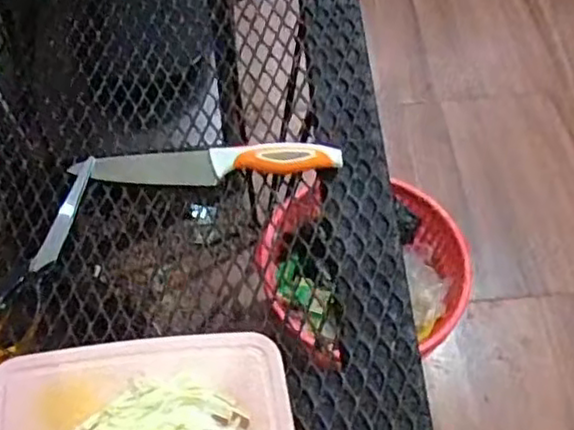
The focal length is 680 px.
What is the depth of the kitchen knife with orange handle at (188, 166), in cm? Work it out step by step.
Edge pixels: (71, 173), (342, 154)
Physical span ≈ 24.7 cm
Span in the image = √((342 - 71)² + (173 - 154)²) = 272 px
Distance from the camera = focal length · physical span / span in the image = 680 · 24.7 / 272 = 61.8 cm
